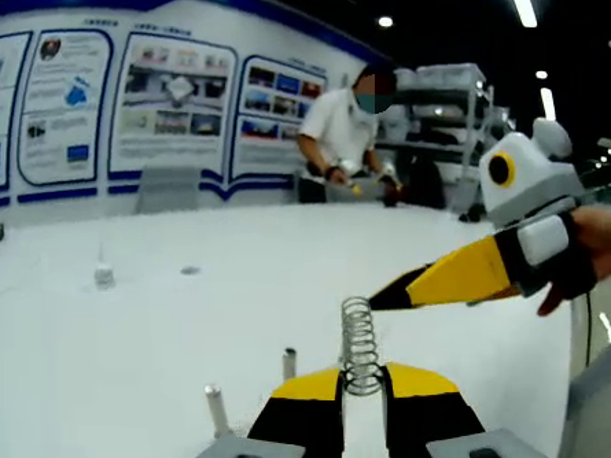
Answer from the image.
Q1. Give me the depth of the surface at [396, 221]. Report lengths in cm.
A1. 120.9 cm

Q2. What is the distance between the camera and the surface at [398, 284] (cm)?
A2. 18.2 cm

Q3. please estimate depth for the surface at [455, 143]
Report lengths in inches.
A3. 86.6 in

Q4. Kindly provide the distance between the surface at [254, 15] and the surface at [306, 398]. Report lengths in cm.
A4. 278.4 cm

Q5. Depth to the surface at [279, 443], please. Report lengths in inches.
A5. 2.3 in

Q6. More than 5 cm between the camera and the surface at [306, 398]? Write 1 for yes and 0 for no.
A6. 1

